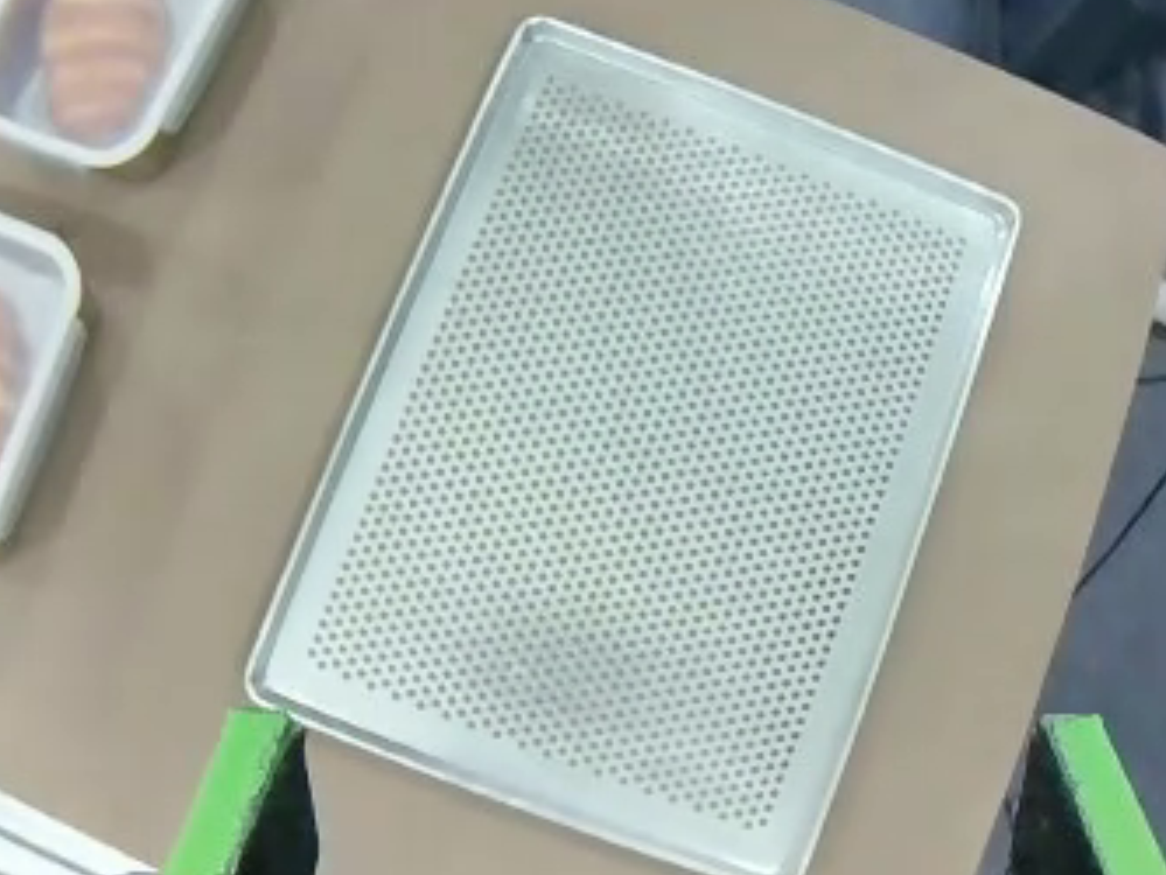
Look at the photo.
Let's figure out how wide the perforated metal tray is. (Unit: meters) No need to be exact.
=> 0.31 metres.
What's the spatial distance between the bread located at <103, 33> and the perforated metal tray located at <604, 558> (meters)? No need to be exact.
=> 0.42 metres.
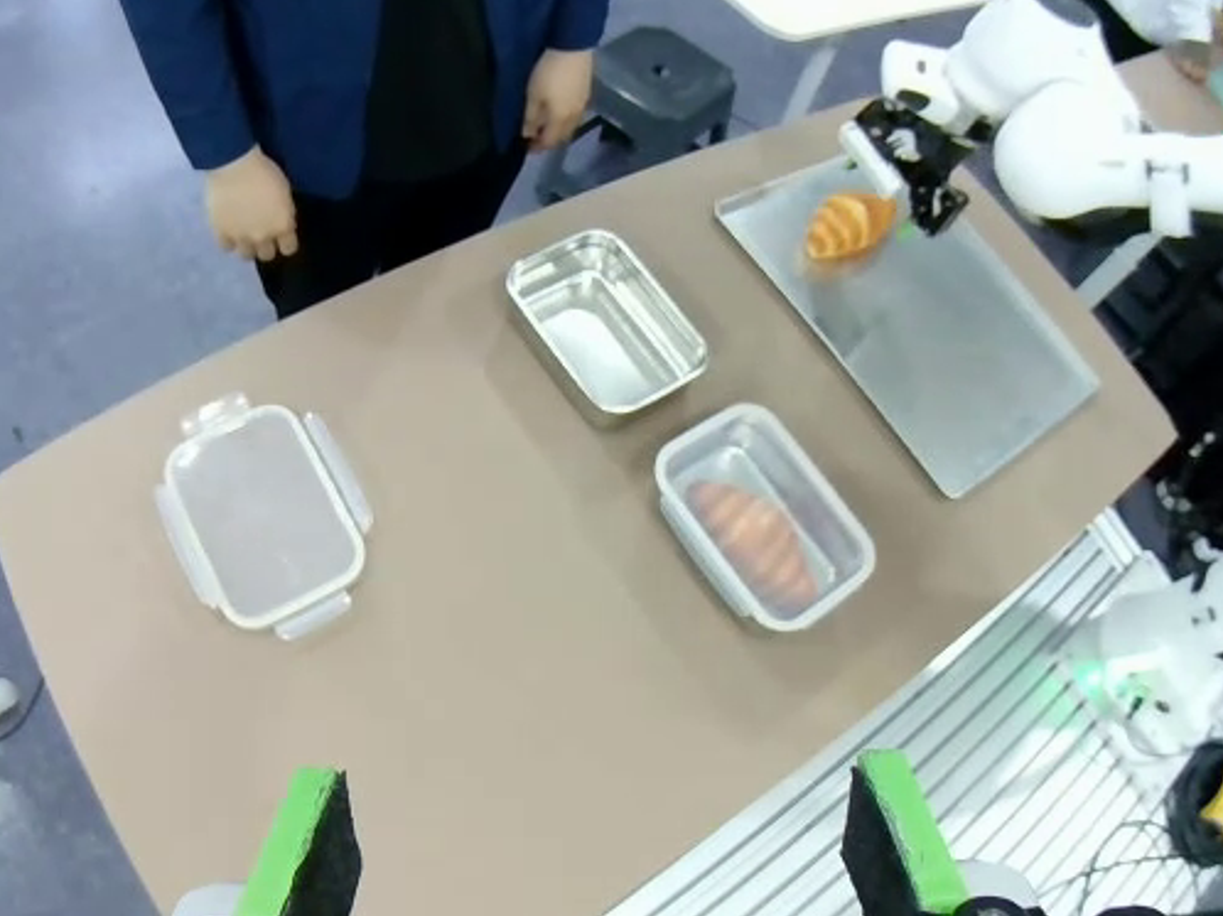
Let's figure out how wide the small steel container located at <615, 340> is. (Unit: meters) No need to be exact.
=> 0.18 metres.
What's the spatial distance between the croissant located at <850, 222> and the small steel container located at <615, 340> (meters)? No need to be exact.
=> 0.31 metres.
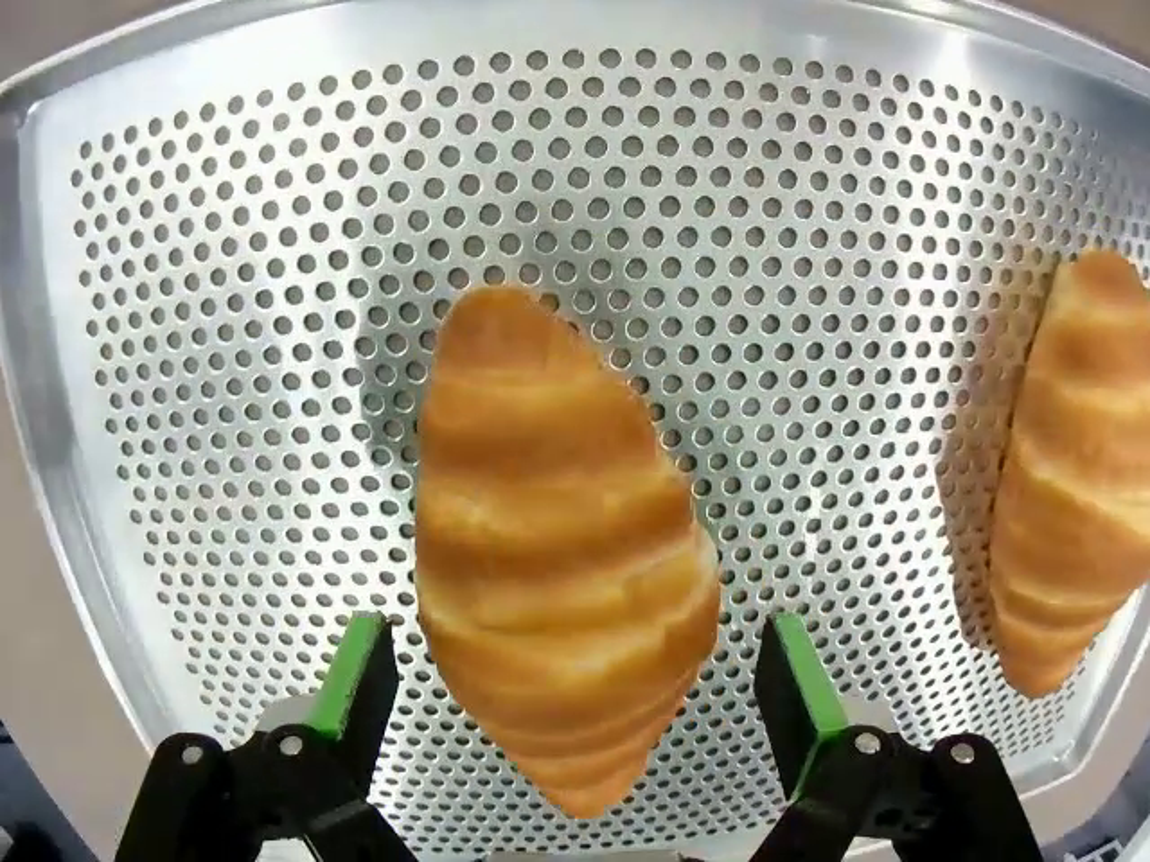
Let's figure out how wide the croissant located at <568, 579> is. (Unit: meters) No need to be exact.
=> 0.06 metres.
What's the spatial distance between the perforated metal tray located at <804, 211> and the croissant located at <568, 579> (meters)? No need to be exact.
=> 0.10 metres.
